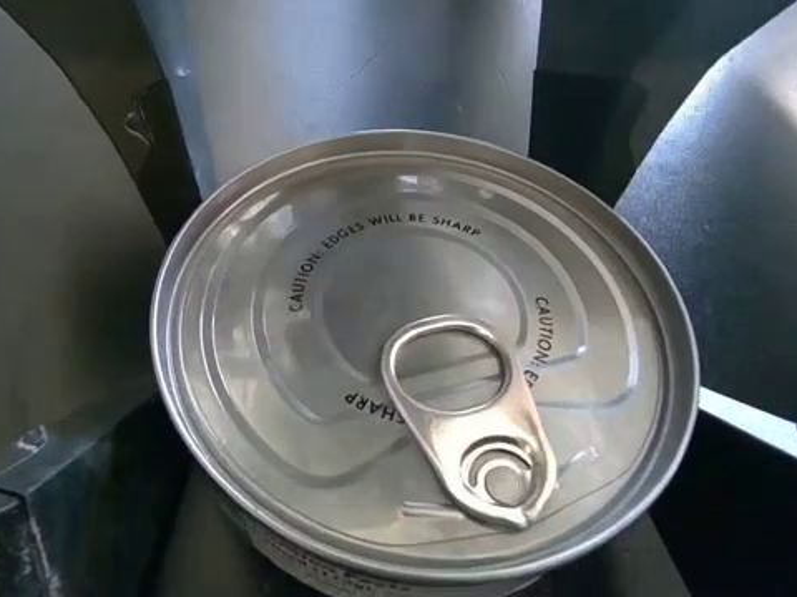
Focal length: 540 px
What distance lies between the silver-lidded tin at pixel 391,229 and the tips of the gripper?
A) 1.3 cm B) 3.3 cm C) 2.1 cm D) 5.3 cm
B) 3.3 cm
